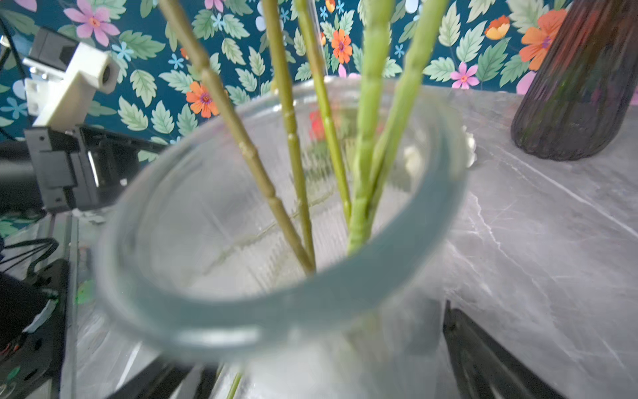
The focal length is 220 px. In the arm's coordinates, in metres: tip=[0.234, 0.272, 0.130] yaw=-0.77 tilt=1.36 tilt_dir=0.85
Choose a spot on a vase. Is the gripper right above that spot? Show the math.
Vase: at (568, 119)
Spot straight below the gripper: (366, 392)
Offset right in the image ≈ 0.270 m
Offset up in the image ≈ 0.209 m
Image right, in the arm's axes = (cos(yaw), sin(yaw)) = (cos(-0.77), sin(-0.77)) = (0.718, -0.696)
Image up, in the arm's axes = (-sin(yaw), cos(yaw)) = (0.696, 0.718)
Move = offset right × image right + offset up × image up = 0.270 × (0.718, -0.696) + 0.209 × (0.696, 0.718) = (0.339, -0.038) m
New position = tip + move = (0.234, 0.272) + (0.339, -0.038) = (0.573, 0.234) m
Distance to move = √(0.339² + (-0.038)²) = 0.341 m
Lined up (within 0.02 m)? 0.341 ≥ 0.02, so no
